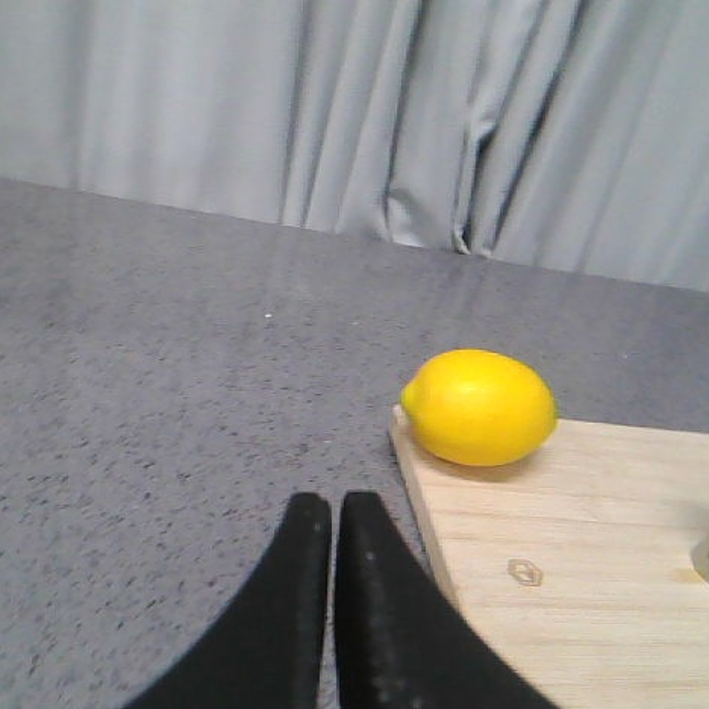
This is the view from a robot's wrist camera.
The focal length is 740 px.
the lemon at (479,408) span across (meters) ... 0.084
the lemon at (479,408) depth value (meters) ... 0.396
